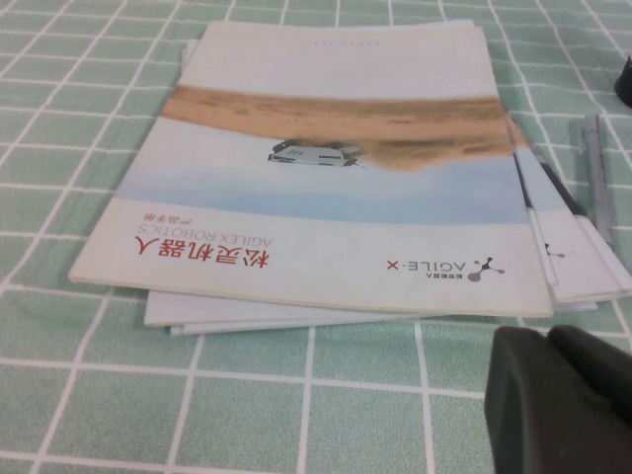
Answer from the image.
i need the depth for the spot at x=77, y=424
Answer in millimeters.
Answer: ~252 mm
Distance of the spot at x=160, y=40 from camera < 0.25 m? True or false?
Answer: false
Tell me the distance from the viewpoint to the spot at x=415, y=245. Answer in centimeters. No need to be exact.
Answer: ~31 cm
